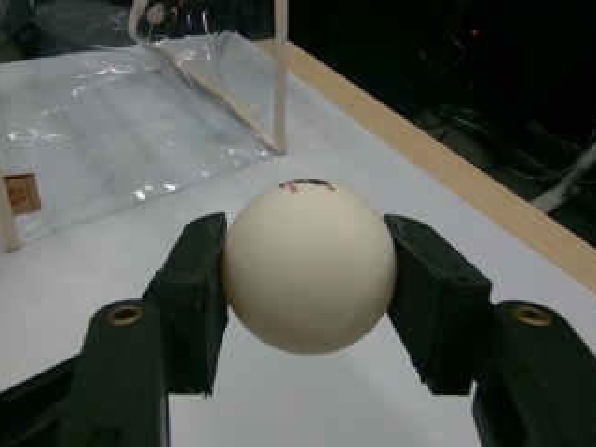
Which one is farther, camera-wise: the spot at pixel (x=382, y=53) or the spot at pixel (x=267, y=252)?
the spot at pixel (x=382, y=53)
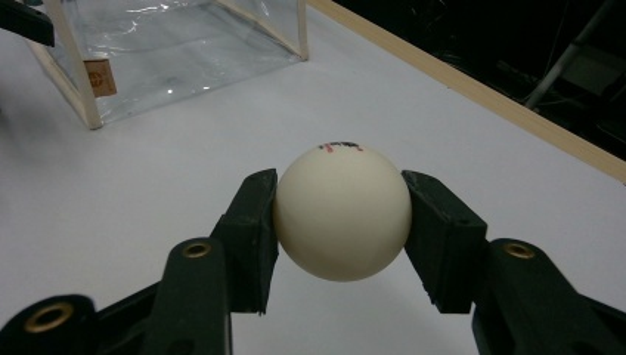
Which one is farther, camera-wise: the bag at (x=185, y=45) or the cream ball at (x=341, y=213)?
the bag
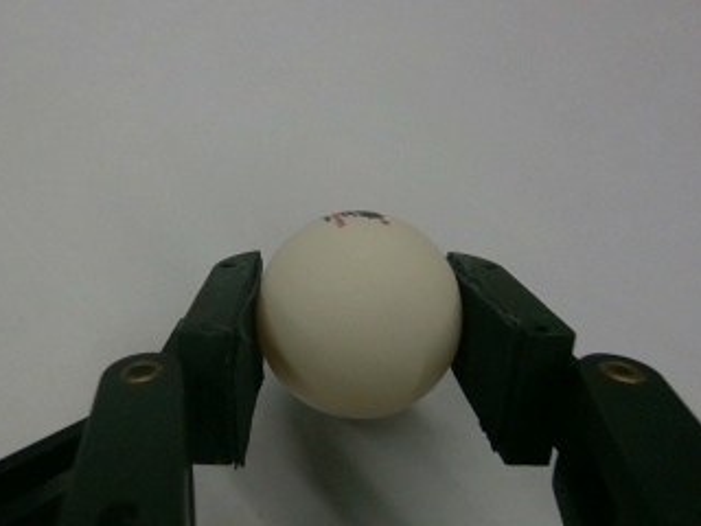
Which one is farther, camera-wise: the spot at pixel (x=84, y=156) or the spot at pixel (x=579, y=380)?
the spot at pixel (x=84, y=156)
